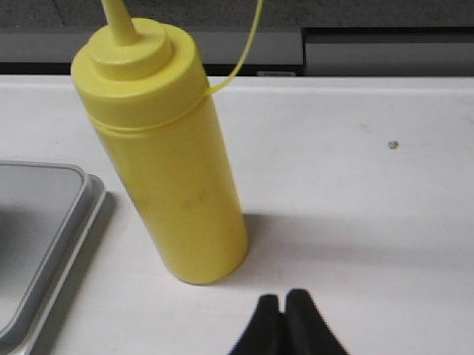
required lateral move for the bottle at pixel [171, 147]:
left
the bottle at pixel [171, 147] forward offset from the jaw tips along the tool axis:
5 in
